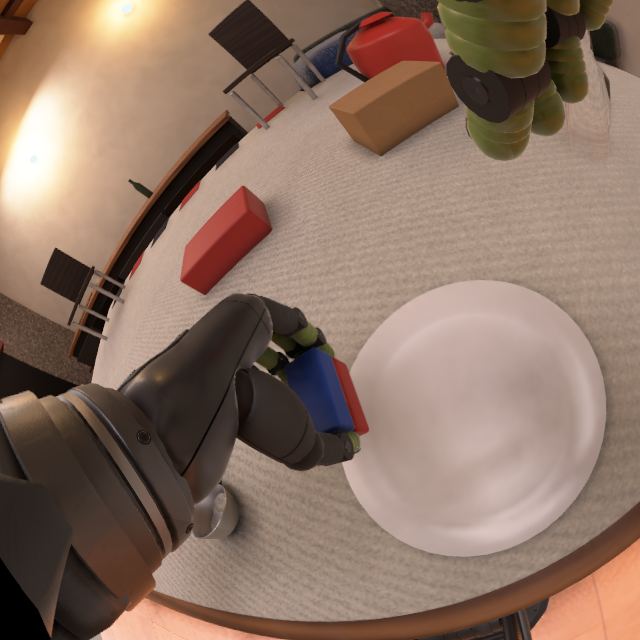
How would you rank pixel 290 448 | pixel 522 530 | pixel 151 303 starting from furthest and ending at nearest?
pixel 151 303
pixel 522 530
pixel 290 448

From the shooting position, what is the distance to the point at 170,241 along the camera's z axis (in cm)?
116.1

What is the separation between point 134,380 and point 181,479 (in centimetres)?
3.4

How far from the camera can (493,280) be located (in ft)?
0.841

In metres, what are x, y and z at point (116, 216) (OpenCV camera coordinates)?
(-2.635, -1.340, 2.722)

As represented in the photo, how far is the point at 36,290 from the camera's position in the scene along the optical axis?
2.795m

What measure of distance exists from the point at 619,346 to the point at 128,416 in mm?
340

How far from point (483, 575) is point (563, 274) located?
0.305 m

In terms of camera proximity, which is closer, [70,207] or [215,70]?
[215,70]

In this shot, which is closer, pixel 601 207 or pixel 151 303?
pixel 601 207

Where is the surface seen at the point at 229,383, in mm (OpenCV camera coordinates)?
(-30, 21, 87)

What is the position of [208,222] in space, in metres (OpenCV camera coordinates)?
(-0.284, -0.249, 0.636)

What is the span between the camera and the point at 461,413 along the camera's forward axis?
22.7 cm

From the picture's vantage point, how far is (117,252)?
2.114 m

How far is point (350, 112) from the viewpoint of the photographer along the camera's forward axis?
0.393 m

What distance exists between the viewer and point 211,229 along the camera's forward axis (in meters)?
0.594

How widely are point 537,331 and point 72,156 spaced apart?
13.312 ft

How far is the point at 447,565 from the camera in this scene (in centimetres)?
16.4

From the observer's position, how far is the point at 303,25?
1.738m

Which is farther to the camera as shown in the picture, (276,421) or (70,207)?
(70,207)

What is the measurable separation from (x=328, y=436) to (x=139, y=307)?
1.230 metres

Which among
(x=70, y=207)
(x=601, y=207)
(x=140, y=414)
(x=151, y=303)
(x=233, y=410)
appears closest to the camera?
(x=140, y=414)

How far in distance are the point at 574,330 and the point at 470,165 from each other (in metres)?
0.286
